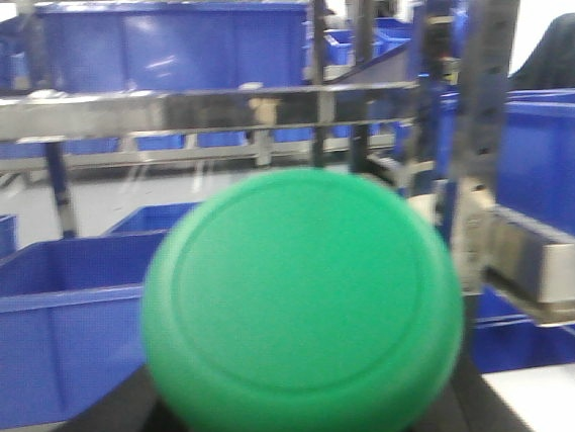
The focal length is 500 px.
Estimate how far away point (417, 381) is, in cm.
6.8
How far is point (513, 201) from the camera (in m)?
0.788
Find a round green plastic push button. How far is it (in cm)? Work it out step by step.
Pixel: (304, 315)
Edge pixels: (142, 325), (461, 306)
Apparent span = √((461 − 142)² + (325 − 306)²) = 320 px
Actual span ≈ 4.7 cm
Depth = focal length × actual span / apparent span = 500 × 4.7 / 320 = 7.3 cm
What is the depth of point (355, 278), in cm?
7.3
